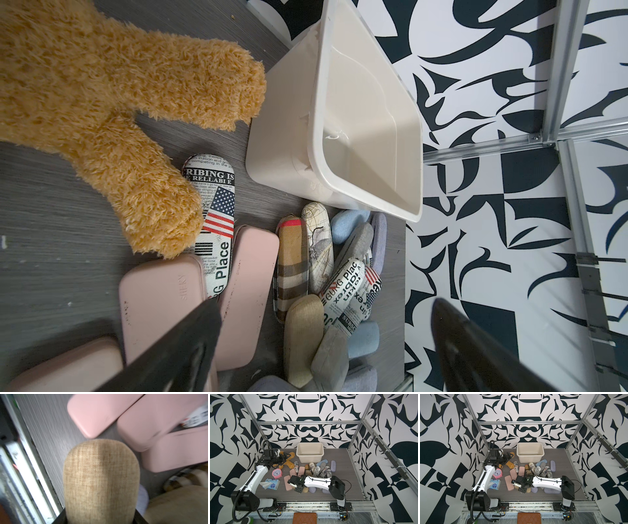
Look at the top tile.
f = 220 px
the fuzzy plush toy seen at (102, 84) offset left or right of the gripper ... 17 cm to the left
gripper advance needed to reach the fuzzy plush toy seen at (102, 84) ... 12 cm
